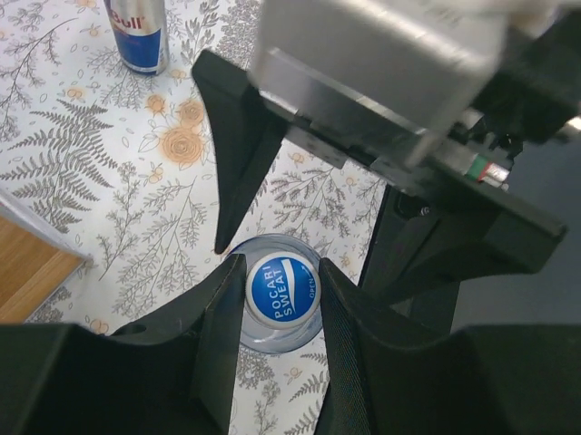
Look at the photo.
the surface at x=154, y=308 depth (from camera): 338 millimetres
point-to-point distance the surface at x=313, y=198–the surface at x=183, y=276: 164 millimetres
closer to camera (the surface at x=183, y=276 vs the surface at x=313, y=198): The surface at x=183, y=276
